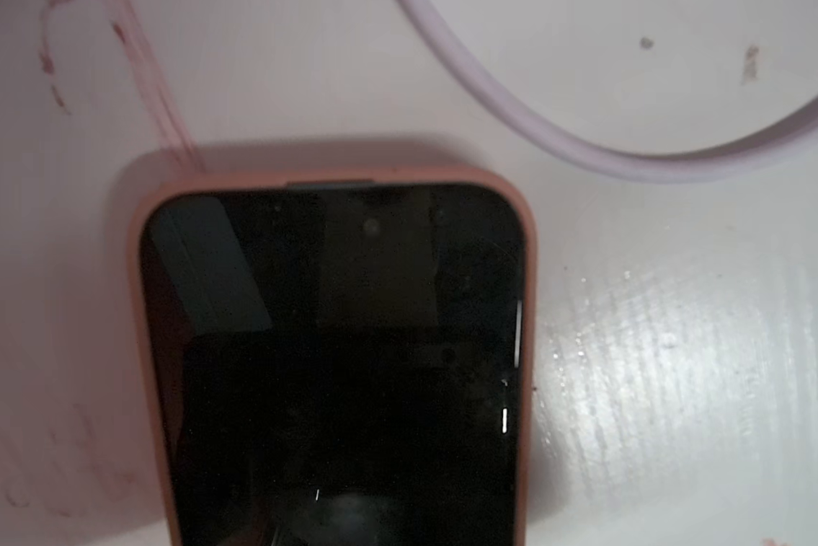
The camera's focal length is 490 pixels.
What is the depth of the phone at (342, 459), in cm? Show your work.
Physical size ≈ 7.8 cm
Edges: (156, 459), (527, 459)
Size in pixels = 527 - 156 = 371 px
Depth = focal length · physical size / size in pixels = 490 · 7.8 / 371 = 10.3 cm
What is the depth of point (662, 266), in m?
0.10
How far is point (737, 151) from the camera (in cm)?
9.7
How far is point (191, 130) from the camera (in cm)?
9.4
